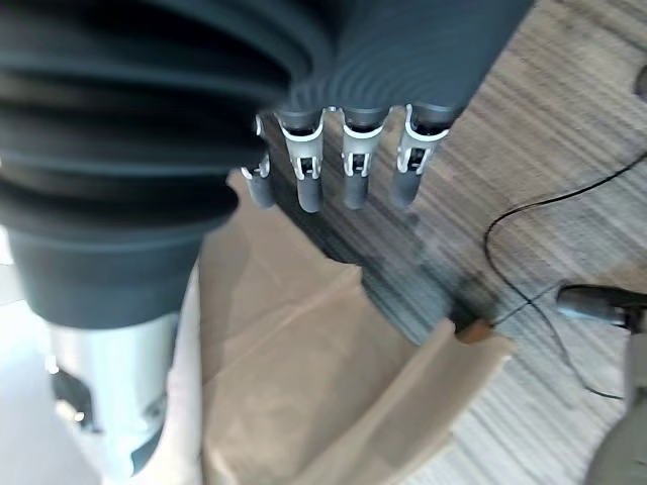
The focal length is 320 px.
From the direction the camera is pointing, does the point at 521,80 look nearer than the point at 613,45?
No

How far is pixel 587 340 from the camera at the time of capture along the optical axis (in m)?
0.597

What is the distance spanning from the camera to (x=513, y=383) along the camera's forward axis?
70.8 centimetres

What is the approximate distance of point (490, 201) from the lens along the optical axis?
63.8cm

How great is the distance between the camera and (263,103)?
6.2 centimetres

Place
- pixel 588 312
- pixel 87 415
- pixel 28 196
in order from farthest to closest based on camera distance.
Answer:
pixel 588 312 > pixel 87 415 > pixel 28 196

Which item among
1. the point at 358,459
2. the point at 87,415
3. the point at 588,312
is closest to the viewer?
the point at 87,415

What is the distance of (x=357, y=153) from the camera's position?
14.4 centimetres

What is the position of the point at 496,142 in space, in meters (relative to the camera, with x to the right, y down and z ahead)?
(0.358, -0.220, 0.608)

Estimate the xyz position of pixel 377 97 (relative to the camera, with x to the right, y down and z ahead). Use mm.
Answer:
(17, -41, 81)

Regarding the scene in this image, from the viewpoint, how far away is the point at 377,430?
0.443 m

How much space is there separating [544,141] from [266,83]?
2.214 ft

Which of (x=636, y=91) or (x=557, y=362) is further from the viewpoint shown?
(x=557, y=362)

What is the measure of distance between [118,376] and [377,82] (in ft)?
0.288

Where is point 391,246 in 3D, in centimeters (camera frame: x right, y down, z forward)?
(20.8, -3.2, 79.8)

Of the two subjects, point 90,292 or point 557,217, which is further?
point 557,217

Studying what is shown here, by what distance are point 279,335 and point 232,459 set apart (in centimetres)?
16.8

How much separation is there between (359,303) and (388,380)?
5.40 inches

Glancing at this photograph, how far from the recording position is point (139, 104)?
0.159 feet

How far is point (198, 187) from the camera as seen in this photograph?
61mm

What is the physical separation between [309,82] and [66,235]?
56 mm

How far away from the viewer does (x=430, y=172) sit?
698 mm

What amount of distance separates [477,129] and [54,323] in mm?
726
